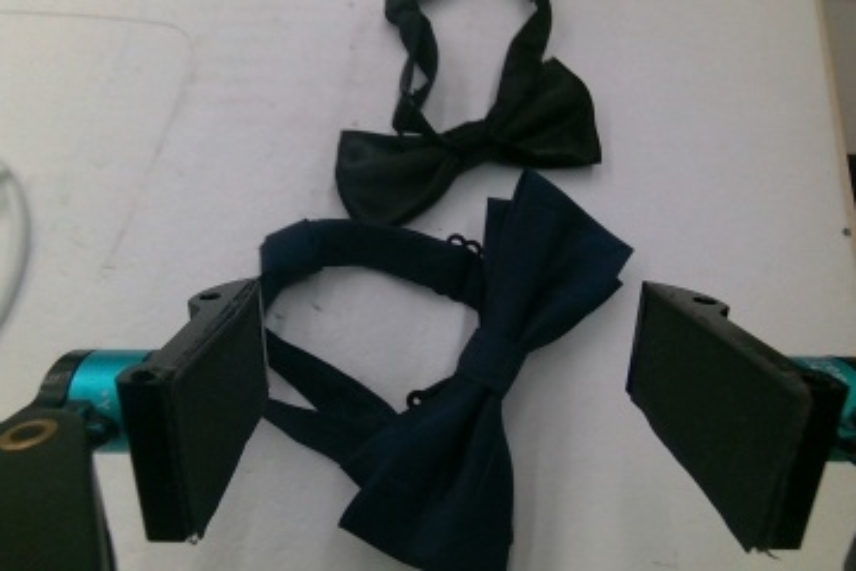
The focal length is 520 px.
Input: Judging by the image, how wide do you think the knot at pixel (493, 358) is?
Output: 17mm
Input: Please report the distance between the lens and the black cloth at pixel (424, 457).
Output: 145mm
